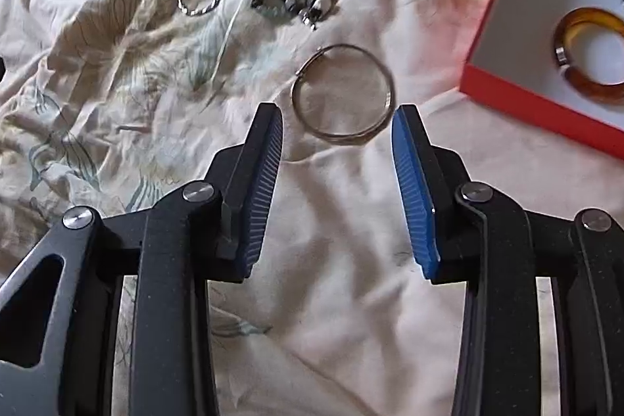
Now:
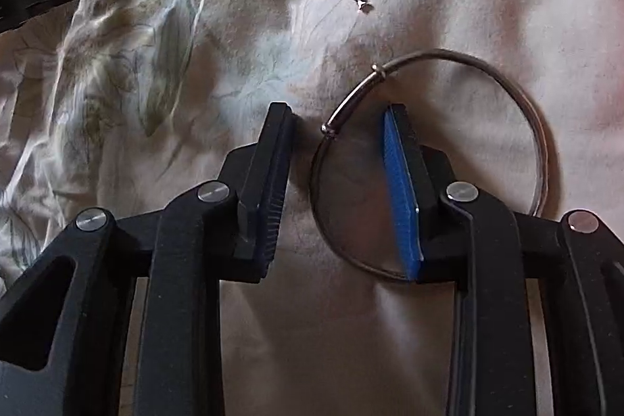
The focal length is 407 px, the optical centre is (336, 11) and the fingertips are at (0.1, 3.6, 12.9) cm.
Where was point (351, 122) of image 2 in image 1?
[308, 72]
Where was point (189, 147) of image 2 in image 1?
[220, 95]
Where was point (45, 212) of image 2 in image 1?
[106, 143]
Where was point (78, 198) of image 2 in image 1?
[140, 129]
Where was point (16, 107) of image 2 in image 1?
[78, 81]
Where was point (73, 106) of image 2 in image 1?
[134, 79]
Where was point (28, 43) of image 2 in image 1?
[88, 42]
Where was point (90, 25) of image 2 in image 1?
[145, 34]
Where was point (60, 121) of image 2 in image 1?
[120, 89]
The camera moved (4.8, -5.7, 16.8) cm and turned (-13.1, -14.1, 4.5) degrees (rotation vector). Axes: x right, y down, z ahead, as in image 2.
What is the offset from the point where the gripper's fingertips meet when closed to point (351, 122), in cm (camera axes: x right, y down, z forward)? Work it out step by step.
In image 1: (308, 72)
Lens distortion: small
Corrected for the turn = (308, 72) rotated by (13.1, 14.1, -4.5) degrees = (410, -24)
Shift in y = -24 - 122 = -146 px
Pixels from centre = -24 - 11 = -35 px
Depth = (focal length * move down - pixels from centre * move ahead) / shift = (407 * (-5.7) - (-35) * 16.8) / (-146) = (-2319.9 - (-588)) / (-146) = -1731.9 / (-146) = 11.9 cm
Right of the camera = (x - centre x) * depth / focal length = (351 - 336) * 11.9 / 407 = 0.4 cm
Down from the camera = (y - centre y) * depth / focal length = (122 - 11) * 11.9 / 407 = 3.2 cm
From the fingertips = (right, down, depth) - fingertips = (0.4, 3.2, 11.9) - (0.1, 3.6, 12.9) = (0.3, -0.4, -1.0) cm
Between the fingers? yes
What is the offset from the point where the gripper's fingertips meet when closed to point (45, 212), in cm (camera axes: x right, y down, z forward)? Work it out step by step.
In image 1: (106, 143)
Lens distortion: too large to triangulate
Depth by eye ≈ 14.7 cm
Right of the camera ≈ -14.8 cm
Down from the camera ≈ 10.2 cm
From the fingertips = (right, down, depth) - fingertips = (-14.8, 10.2, 14.7) - (0.1, 3.6, 12.9) = (-14.9, 6.6, 1.8) cm
Between the fingers? no
